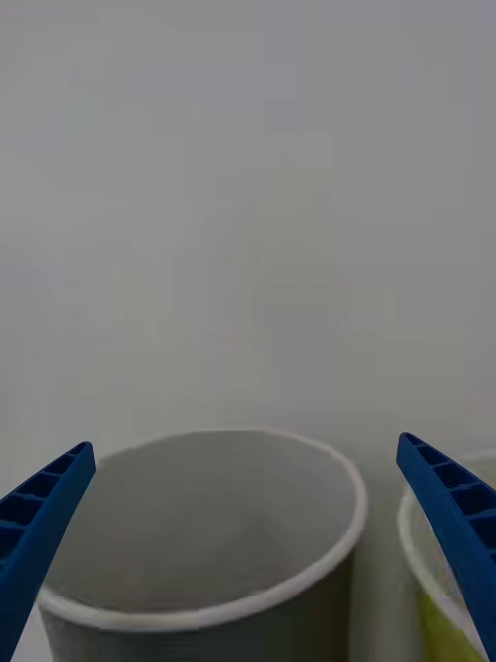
hey which is further back, the surface at [291, 360] or the surface at [207, 627]
=> The surface at [291, 360].
How much deeper does the surface at [338, 12] sit in the image than the surface at [300, 587] (millimetres)? No need to be exact.
=> 114 mm.
Report the depth value at the surface at [381, 58]. In millimetres, please. No need to be exact.
=> 275 mm.
The surface at [291, 360] and the surface at [287, 221]: distance (millimetres)? No need to be exact.
=> 111 mm.
What depth does the camera see the surface at [326, 241] at (millimetres)? No need to be exact.
=> 308 mm.
Need depth of the surface at [287, 221] from the camera. In millimetres, please. No need to be exact.
=> 324 mm.
Estimate the real-world distance between the surface at [207, 627] and the surface at [381, 58]. In millimetres, please. No need to be exact.
=> 342 mm.
